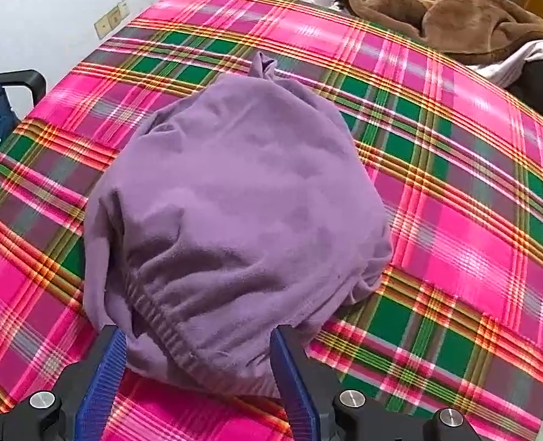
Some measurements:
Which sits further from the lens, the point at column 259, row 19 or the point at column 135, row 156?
The point at column 259, row 19.

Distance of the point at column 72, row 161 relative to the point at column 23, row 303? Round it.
7 inches.

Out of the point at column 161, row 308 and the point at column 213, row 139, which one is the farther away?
The point at column 213, row 139.

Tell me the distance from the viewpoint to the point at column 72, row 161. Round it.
14 inches.

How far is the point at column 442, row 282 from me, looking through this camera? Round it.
12 inches.

